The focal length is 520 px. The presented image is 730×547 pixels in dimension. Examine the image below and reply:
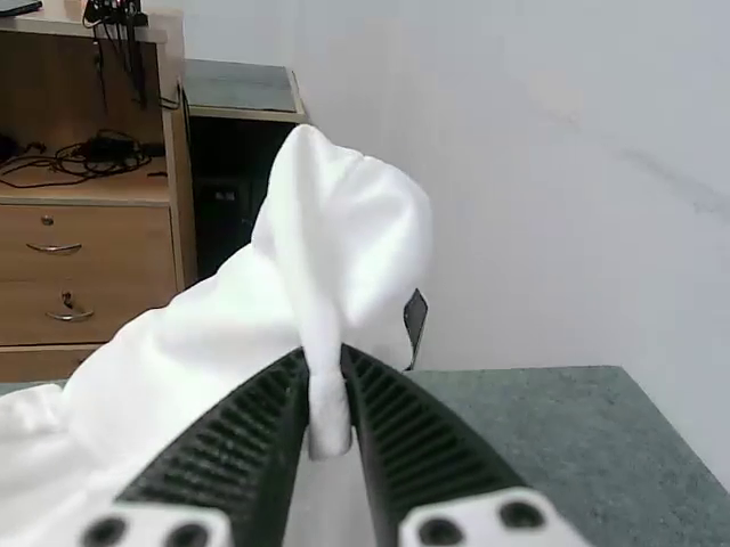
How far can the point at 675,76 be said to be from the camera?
1.512 ft

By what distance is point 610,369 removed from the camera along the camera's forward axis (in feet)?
1.811

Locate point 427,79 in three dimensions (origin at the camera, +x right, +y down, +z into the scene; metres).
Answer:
(0.130, -0.353, 0.979)

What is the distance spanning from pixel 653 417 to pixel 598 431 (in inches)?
2.43

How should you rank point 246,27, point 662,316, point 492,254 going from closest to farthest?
point 662,316
point 492,254
point 246,27

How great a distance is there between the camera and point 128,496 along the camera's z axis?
8.0 centimetres

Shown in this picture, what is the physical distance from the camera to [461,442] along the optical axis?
0.305 feet

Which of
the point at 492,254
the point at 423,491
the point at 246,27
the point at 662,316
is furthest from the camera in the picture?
the point at 246,27

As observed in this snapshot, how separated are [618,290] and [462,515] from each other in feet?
1.763

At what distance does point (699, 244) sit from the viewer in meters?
0.452

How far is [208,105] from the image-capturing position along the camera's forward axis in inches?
45.92

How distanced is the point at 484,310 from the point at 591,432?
342 mm

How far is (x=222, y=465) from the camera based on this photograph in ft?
0.290

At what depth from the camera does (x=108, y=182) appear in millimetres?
1001

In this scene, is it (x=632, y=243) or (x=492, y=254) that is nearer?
(x=632, y=243)

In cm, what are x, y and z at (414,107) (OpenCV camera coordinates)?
(11.3, -31.9, 104.5)

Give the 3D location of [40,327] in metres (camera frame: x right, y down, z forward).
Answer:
(-0.654, 0.127, 1.070)

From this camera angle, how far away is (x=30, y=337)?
1082mm

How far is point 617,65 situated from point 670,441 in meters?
0.369

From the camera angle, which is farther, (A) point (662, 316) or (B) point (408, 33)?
(B) point (408, 33)

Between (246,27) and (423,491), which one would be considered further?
(246,27)

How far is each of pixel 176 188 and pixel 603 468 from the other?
33.19 inches

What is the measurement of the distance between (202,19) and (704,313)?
139.3 centimetres
